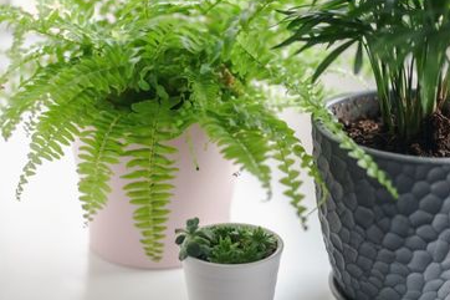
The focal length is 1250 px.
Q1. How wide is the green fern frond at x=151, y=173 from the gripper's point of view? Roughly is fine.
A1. Around 44 millimeters, I'd say.

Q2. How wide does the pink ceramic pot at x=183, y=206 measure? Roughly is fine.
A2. About 141 millimeters, judging by the image.

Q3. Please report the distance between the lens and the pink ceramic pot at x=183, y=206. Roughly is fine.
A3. Roughly 1103 millimeters from the viewpoint.

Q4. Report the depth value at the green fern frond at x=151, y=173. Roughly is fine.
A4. I'd estimate 1015 millimeters.

